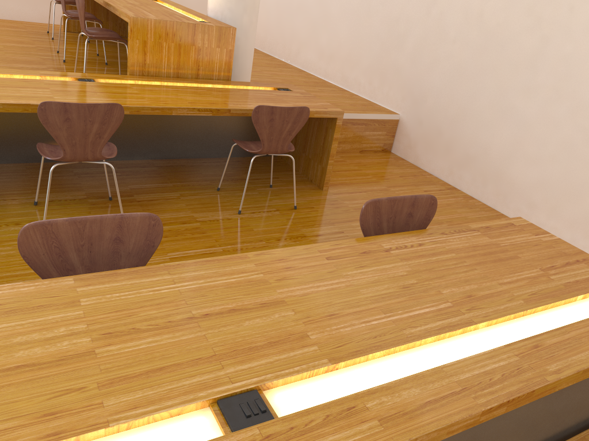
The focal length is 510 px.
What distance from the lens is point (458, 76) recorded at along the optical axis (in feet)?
13.9

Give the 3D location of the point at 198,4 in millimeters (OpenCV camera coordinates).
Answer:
(-1331, -2985, 7049)

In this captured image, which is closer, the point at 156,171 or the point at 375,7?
the point at 156,171

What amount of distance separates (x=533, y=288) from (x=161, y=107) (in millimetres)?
2159

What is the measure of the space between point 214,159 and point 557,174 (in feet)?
8.23

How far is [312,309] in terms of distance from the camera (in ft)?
4.48

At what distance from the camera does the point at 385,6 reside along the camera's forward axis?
4911 millimetres

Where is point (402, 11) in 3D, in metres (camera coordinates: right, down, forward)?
(1.00, -1.94, 4.71)

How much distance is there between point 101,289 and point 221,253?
1.45 meters

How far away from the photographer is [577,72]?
338 centimetres

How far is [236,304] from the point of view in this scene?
52.4 inches

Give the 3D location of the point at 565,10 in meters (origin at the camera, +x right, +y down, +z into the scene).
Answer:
(1.81, -1.41, 3.41)

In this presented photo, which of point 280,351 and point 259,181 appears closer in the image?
point 280,351

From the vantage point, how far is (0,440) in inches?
34.4

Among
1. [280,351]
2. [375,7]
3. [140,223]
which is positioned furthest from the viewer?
[375,7]

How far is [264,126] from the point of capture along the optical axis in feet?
9.90

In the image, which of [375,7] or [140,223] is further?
[375,7]

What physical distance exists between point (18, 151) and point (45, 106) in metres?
1.17

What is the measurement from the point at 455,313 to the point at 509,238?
0.70 m

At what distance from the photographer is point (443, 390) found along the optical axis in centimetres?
116

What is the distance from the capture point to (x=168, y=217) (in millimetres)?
3005

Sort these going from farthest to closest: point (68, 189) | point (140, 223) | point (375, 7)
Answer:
point (375, 7), point (68, 189), point (140, 223)

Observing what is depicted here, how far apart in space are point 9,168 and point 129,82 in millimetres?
942
